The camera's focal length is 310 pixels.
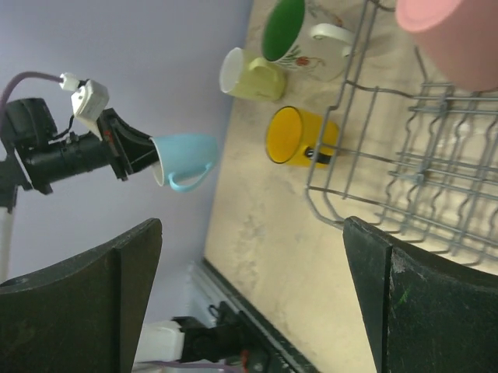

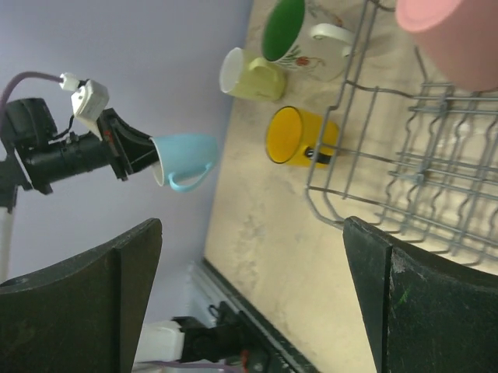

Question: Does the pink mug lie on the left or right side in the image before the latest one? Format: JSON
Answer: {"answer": "right"}

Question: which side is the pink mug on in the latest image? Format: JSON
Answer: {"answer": "right"}

